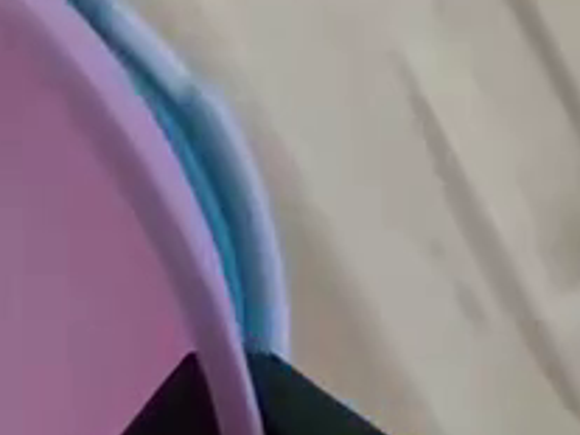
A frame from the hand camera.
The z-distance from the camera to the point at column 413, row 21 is 282 mm.
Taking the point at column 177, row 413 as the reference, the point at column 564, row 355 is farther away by 218 mm.
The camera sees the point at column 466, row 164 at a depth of 290 mm.
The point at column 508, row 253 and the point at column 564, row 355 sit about 38 mm from each other.
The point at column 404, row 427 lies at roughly 290 mm from the camera.
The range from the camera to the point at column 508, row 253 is 295 mm.
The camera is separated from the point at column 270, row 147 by 274 mm.
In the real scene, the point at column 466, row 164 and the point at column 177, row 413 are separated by 218 mm, point to point.
